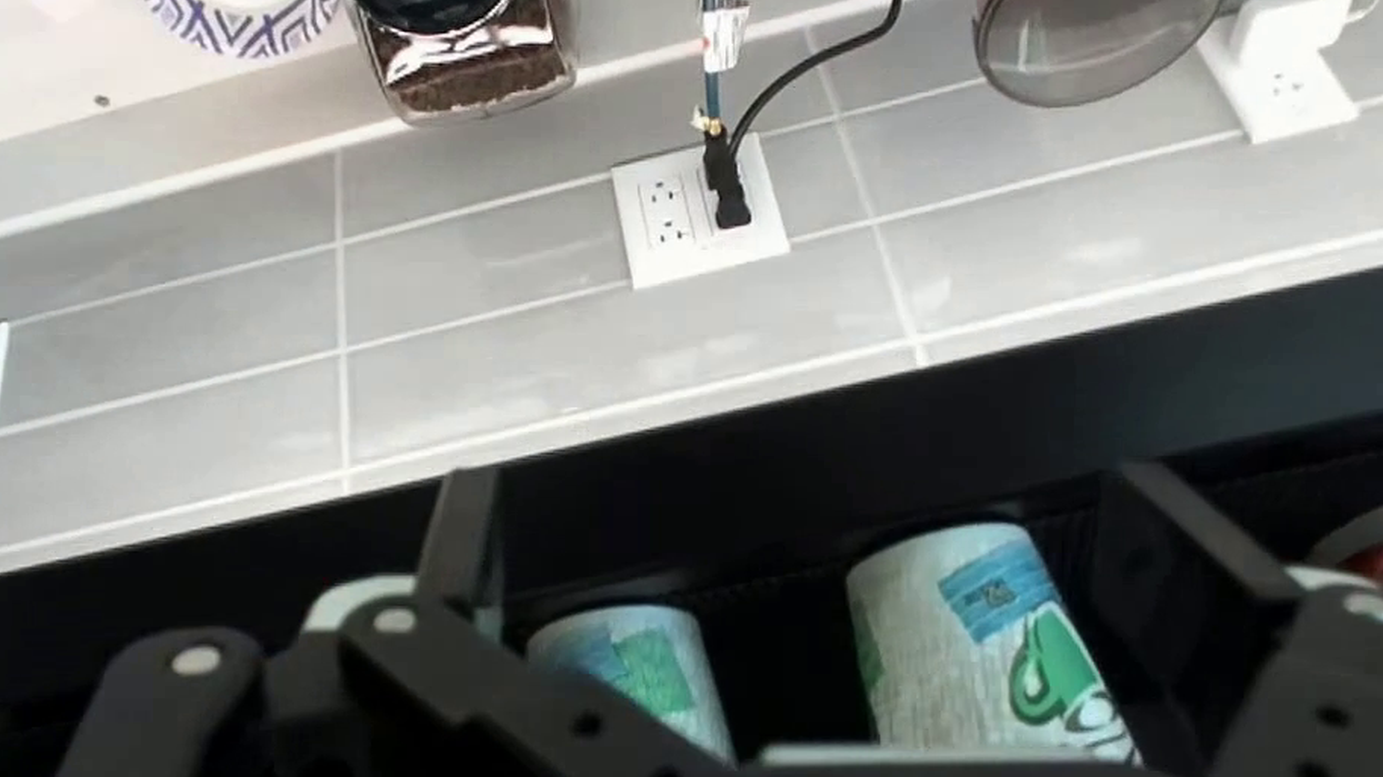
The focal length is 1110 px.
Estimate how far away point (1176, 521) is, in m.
0.138
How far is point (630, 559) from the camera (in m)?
0.340
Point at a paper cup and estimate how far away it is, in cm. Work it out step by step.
Location: (976, 664)
Opposite edges: (864, 685), (1079, 636)
Apparent span = √((1079 − 864)² + (685 − 636)²) = 221 px
True span ≈ 6.3 cm
Depth = focal length × true span / apparent span = 1110 × 6.3 / 221 = 31.6 cm
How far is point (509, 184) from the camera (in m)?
0.878
